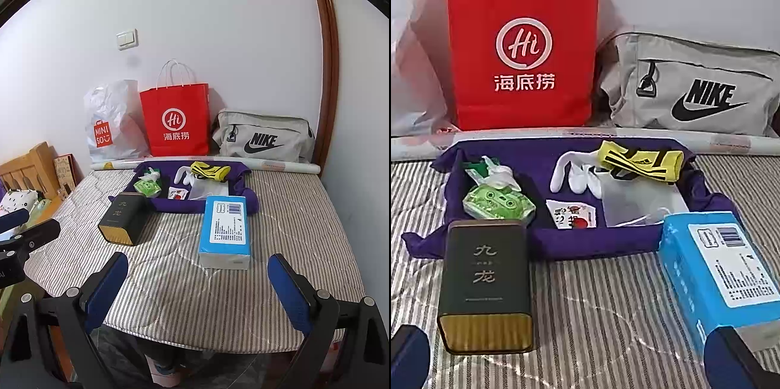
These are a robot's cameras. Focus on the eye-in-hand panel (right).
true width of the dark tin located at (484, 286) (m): 0.078
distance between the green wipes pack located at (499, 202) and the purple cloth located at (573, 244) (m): 0.102
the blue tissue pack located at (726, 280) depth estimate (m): 0.358
